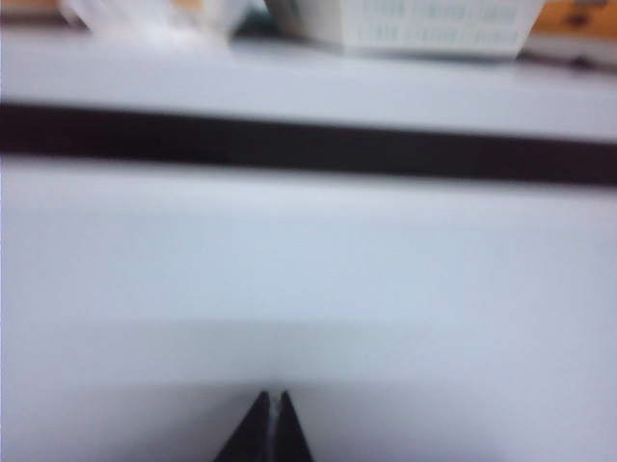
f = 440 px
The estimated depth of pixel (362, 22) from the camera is 195 mm.
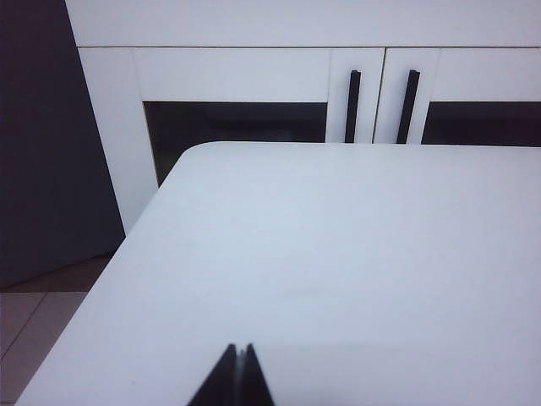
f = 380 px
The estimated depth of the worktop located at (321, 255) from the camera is 312 mm.
